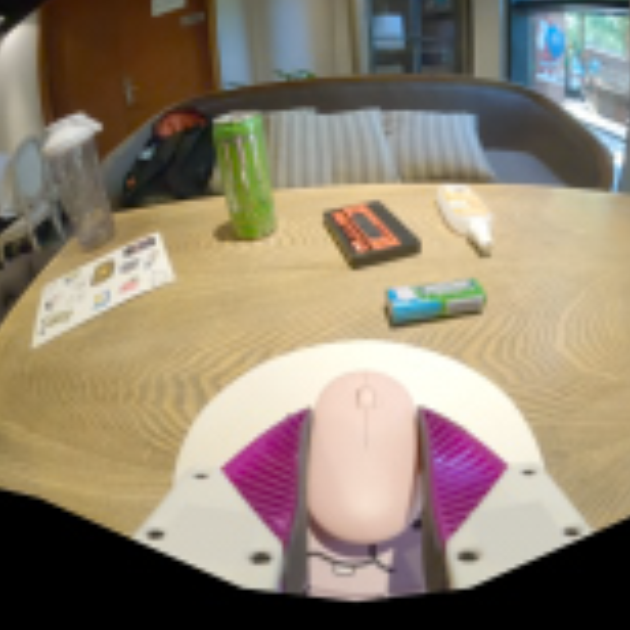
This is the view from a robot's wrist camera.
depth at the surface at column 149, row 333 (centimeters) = 32.0
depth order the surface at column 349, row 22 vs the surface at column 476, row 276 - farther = surface at column 349, row 22
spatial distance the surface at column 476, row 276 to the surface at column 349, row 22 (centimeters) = 261.9
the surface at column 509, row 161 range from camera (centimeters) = 104.2
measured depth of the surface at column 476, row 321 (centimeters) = 28.2
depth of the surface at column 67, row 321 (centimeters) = 35.1
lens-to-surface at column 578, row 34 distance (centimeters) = 94.1
